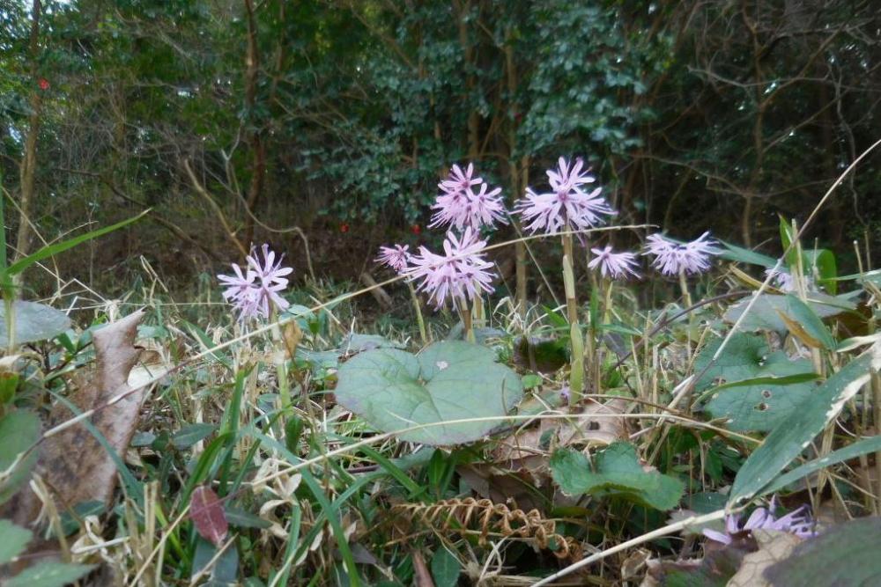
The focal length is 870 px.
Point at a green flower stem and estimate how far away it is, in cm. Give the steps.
Position in the image: (572, 324)
Endpoints: (566, 225), (577, 403)
Apparent size = sqrt((577 - 566)^2 + (403 - 225)^2) = 178 px
Actual size ≈ 7.3 cm
Depth = focal length * actual size / apparent size = 870 * 7.3 / 178 = 35.7 cm
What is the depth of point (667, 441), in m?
0.346
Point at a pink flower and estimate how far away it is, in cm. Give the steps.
Position in the image: (766, 523)
Endpoints: (703, 531), (810, 519)
Apparent size = sqrt((810 - 703)^2 + (531 - 519)^2) = 108 px
Actual size ≈ 3.7 cm
Depth = focal length * actual size / apparent size = 870 * 3.7 / 108 = 29.8 cm
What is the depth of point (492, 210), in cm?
40.9
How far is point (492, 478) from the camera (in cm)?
33.2
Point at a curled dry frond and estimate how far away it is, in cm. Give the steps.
Position in the image: (490, 524)
Endpoints: (393, 506), (580, 543)
Apparent size = sqrt((580 - 393)^2 + (543 - 506)^2) = 191 px
Actual size ≈ 6.8 cm
Depth = focal length * actual size / apparent size = 870 * 6.8 / 191 = 31.0 cm
